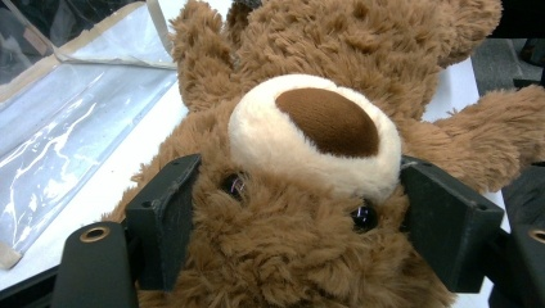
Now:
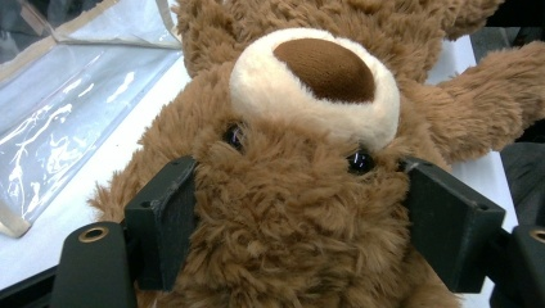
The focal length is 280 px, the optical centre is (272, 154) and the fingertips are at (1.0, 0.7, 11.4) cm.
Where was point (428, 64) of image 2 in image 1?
[425, 99]
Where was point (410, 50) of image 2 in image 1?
[408, 89]
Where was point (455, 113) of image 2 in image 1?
[453, 154]
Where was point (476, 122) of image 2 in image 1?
[473, 164]
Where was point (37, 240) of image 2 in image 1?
[28, 271]
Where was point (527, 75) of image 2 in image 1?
[525, 119]
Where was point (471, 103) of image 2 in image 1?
[468, 144]
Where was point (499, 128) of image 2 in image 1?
[496, 171]
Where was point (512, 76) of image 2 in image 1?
[510, 119]
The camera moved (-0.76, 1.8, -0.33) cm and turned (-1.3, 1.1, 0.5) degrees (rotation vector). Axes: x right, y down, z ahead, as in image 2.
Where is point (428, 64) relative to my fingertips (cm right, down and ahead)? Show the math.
Match in image 1: (425, 99)
Lens distortion: small
Without the rotation = (425, 99) rotated by (1.3, -1.1, -0.5) degrees = (418, 92)
Disparity in y = 92 - 64 = 28 px
Pixels from centre = 92 - 154 = -62 px
Depth = (focal length · move down - pixels from centre · move ahead) / disparity = (280 · 1.8 - (-62) · (-0.33)) / 28 = (504 - 20.46) / 28 = 483.54 / 28 = 17.3 cm
Right of the camera = (x - centre x) · depth / focal length = (428 - 272) · 17.3 / 280 = 9.6 cm
Down from the camera = (y - centre y) · depth / focal length = (64 - 154) · 17.3 / 280 = -5.6 cm
Offset = (right, down, depth) - fingertips = (9.6, -5.6, 17.3) - (1.0, 0.7, 11.4) = (8.6, -6.3, 5.9) cm
Between the fingers? no
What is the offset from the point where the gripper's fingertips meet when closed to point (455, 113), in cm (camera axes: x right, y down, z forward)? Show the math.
Match in image 1: (453, 154)
Lens distortion: small
Without the rotation = (453, 154) rotated by (1.3, -1.1, -0.5) degrees = (445, 146)
Disparity in y = 146 - 113 = 33 px
Pixels from centre = 146 - 154 = -8 px
Depth = (focal length · move down - pixels from centre · move ahead) / disparity = (280 · 1.8 - (-8) · (-0.33)) / 33 = (504 - 2.64) / 33 = 501.36 / 33 = 15.2 cm
Right of the camera = (x - centre x) · depth / focal length = (455 - 272) · 15.2 / 280 = 9.9 cm
Down from the camera = (y - centre y) · depth / focal length = (113 - 154) · 15.2 / 280 = -2.2 cm
Offset = (right, down, depth) - fingertips = (9.9, -2.2, 15.2) - (1.0, 0.7, 11.4) = (8.9, -2.9, 3.8) cm
Between the fingers? no
